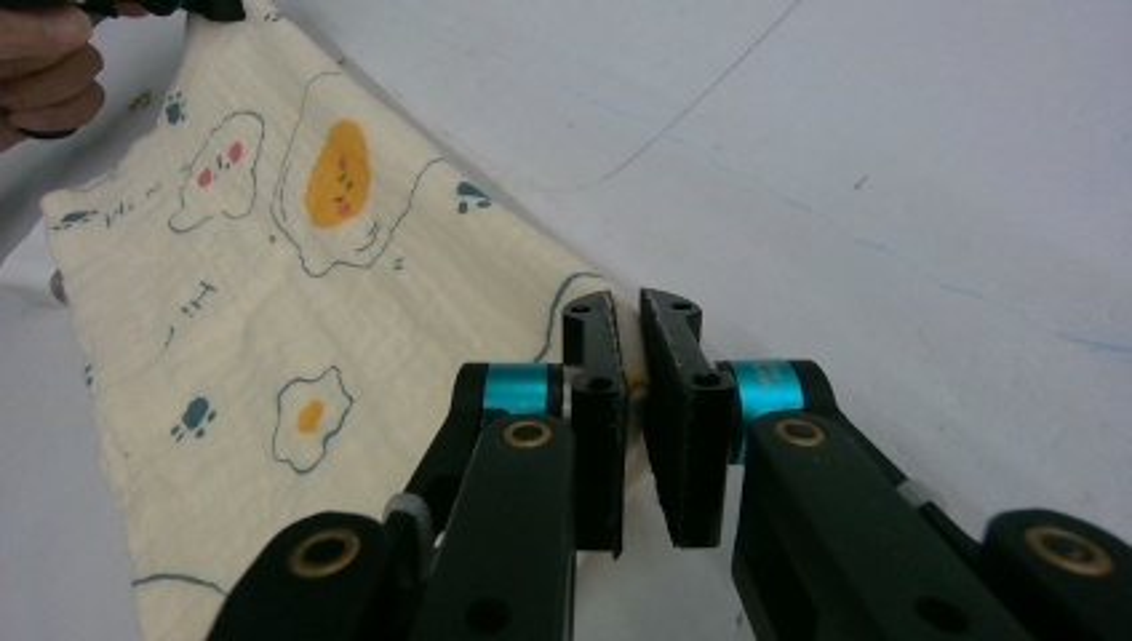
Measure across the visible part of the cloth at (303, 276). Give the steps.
Physical size ≈ 14.9 cm
Endpoints: (118, 502), (420, 134)
Size in pixels = √((420 - 118)² + (502 - 134)²) = 476 px
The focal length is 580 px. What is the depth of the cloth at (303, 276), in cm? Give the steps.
Distance from the camera = focal length · physical size / size in pixels = 580 · 14.9 / 476 = 18.2 cm
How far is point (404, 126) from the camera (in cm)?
20.2
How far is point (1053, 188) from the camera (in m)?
0.119
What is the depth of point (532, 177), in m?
0.178
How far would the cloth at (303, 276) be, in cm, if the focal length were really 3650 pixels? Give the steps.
Distance from the camera = focal length · physical size / size in pixels = 3650 · 14.9 / 476 = 114.3 cm
